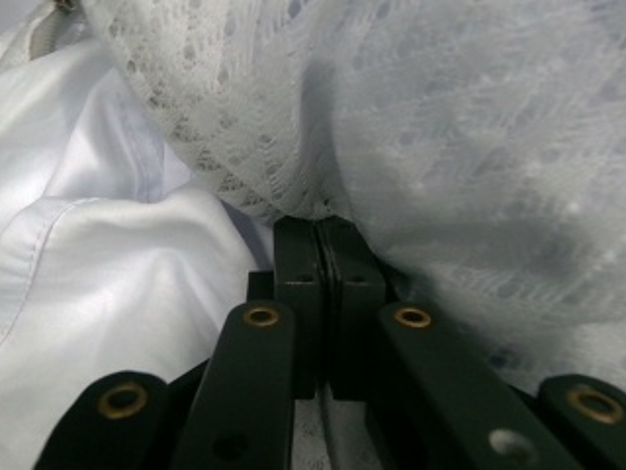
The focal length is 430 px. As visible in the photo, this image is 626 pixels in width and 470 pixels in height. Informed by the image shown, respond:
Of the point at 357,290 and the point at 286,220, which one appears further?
the point at 286,220

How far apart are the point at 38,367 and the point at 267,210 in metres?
0.07

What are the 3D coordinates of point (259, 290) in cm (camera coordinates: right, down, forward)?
(-1.1, 1.2, 8.8)

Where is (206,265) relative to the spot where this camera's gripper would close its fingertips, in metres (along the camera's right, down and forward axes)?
(-0.027, 0.002, -0.002)

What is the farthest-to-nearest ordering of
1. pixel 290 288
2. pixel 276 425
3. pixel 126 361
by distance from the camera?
pixel 126 361, pixel 290 288, pixel 276 425

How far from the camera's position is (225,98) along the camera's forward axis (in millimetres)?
106

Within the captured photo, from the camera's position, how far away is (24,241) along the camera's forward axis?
0.10 metres

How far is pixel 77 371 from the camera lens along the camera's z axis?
10.2 cm

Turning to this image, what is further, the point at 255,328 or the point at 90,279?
the point at 90,279

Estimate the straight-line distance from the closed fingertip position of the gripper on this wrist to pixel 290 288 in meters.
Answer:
0.03

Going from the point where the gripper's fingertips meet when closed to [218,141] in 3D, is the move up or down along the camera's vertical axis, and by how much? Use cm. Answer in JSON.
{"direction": "up", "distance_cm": 2.7}

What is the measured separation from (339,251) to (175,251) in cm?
4.7

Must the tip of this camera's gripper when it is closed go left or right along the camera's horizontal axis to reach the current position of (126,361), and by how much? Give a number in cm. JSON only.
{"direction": "left", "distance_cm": 4.5}

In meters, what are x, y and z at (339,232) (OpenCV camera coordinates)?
(0.006, -0.001, 0.098)

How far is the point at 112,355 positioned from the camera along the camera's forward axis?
0.10 metres

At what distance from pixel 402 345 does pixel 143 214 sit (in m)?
0.07

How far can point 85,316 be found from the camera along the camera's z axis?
0.345 ft

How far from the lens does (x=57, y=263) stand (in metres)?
0.10

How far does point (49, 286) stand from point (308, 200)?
0.231ft

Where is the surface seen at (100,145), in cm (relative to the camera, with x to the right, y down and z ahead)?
(-5.7, -2.4, 11.0)

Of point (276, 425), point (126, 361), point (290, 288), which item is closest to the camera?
point (276, 425)

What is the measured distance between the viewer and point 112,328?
105 mm

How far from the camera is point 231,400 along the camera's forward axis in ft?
0.17

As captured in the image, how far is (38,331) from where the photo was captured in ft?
0.34

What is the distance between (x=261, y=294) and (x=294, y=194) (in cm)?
2.6

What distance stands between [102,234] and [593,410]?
0.10 m
